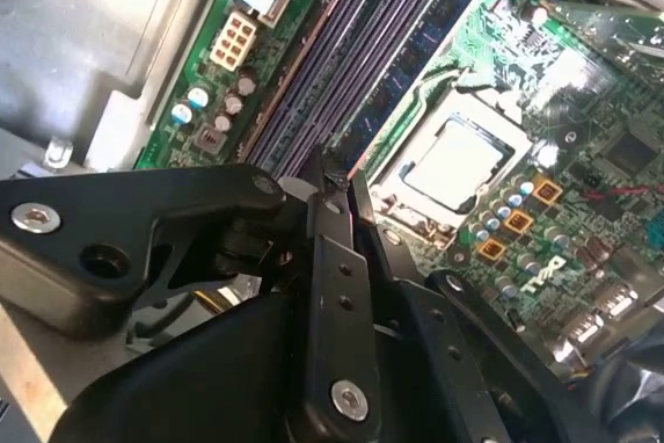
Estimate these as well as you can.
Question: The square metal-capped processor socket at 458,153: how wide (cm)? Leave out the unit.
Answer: 5

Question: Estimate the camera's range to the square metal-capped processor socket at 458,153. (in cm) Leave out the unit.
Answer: 20

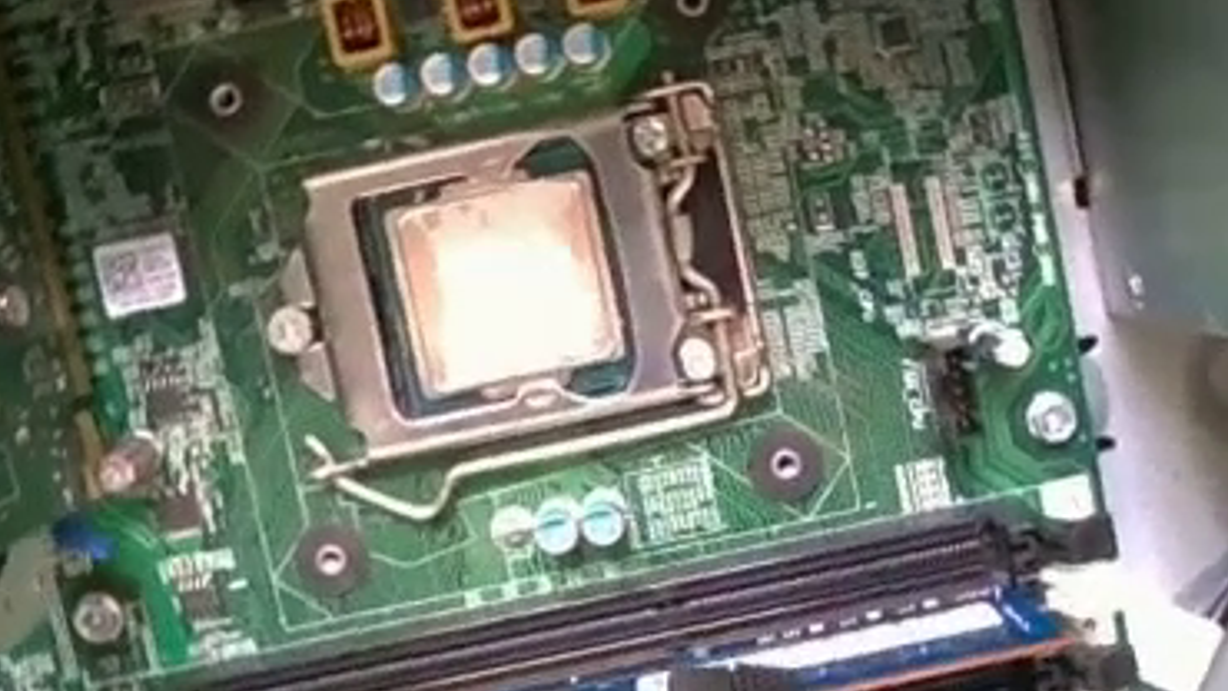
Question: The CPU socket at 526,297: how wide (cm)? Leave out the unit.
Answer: 5

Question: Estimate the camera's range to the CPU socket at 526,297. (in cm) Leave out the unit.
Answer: 20

